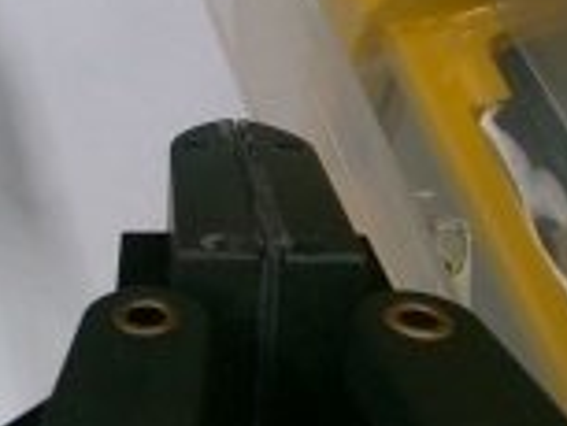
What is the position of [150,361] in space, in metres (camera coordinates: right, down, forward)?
(-0.011, 0.012, 0.068)

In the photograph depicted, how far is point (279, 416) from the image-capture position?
8.6cm

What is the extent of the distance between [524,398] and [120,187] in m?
0.26

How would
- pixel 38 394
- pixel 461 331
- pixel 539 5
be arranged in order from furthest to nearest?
pixel 38 394 > pixel 539 5 > pixel 461 331

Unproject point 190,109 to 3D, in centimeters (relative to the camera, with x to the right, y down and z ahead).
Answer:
(-3.8, -4.2, 32.5)

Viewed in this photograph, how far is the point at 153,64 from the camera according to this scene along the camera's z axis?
330 millimetres

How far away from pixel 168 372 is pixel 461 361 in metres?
0.03

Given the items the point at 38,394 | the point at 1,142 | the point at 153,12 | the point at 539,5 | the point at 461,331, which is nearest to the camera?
the point at 461,331

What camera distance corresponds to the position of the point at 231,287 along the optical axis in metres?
0.08

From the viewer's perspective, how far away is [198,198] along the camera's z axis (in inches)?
3.65

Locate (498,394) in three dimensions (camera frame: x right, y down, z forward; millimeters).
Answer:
(17, 14, 69)

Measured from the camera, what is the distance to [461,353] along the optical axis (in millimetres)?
73

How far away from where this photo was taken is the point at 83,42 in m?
0.33

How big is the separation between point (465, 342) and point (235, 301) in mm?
22

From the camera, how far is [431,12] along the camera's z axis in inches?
8.13

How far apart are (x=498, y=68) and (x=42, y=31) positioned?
200 millimetres

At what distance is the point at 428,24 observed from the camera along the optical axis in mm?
209

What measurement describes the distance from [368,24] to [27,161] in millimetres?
167

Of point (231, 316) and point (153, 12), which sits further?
point (153, 12)

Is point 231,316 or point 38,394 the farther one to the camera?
point 38,394

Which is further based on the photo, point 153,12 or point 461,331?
point 153,12

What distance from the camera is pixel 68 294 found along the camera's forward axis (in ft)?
0.97
